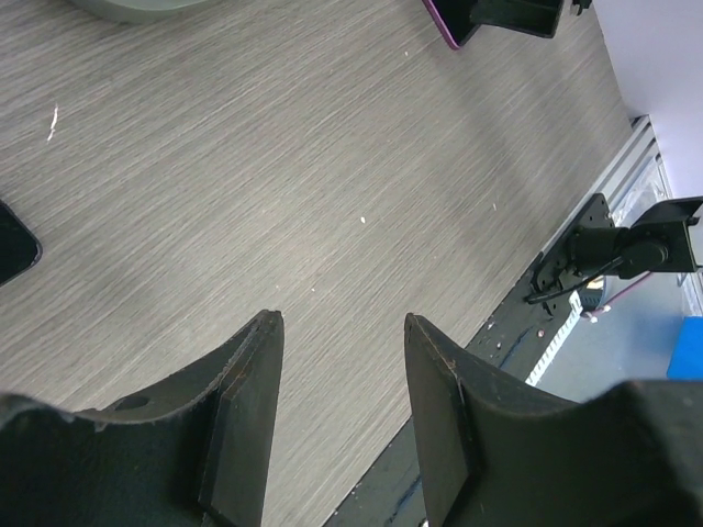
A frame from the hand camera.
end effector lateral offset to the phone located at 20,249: Left: 193 millimetres
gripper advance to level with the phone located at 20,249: 89 millimetres
